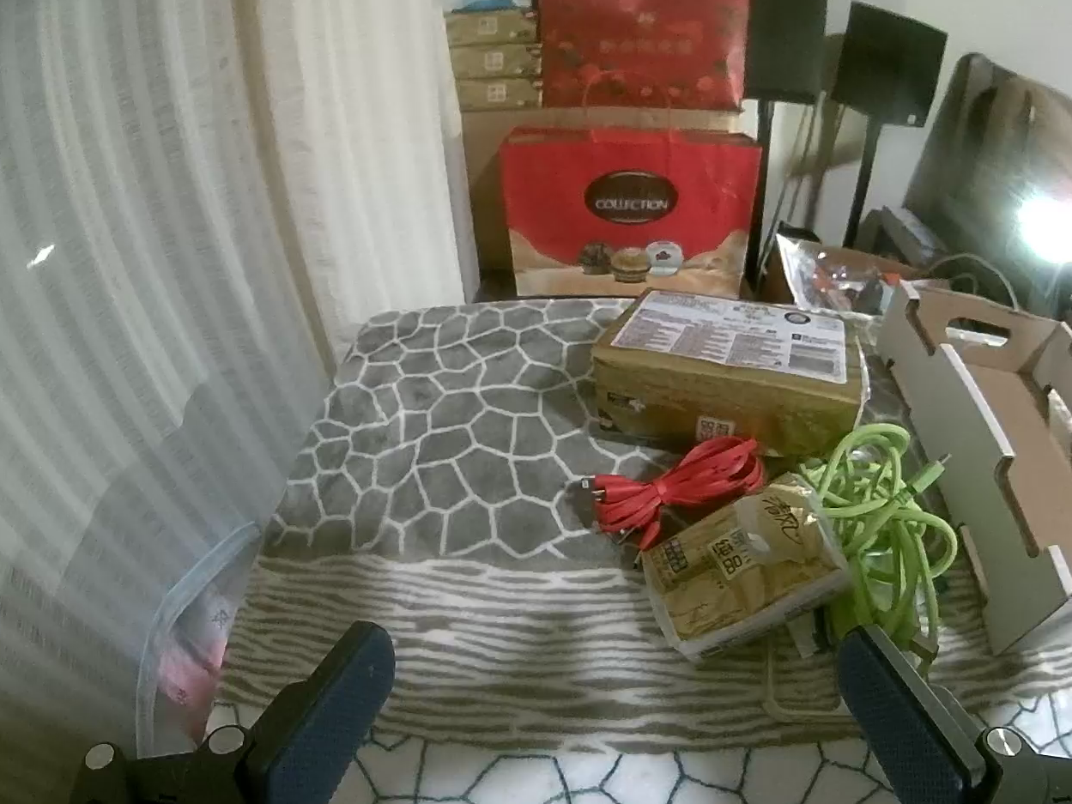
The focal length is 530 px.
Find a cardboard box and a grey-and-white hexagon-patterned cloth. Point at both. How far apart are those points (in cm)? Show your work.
Cardboard box: pixel (654, 394), depth ≈ 25.6 cm
Grey-and-white hexagon-patterned cloth: pixel (554, 785), depth ≈ 17.8 cm
Difference in the image plane ≈ 16.5 cm
Depth difference = 25.6 − 17.8 = 7.8 cm
Straight-line distance = √(difference in the image plane² + depth difference²) = √(16.5² + 7.8²) = 18.3 cm
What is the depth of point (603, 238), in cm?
65.5
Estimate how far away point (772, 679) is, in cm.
20.5
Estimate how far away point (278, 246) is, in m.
0.338
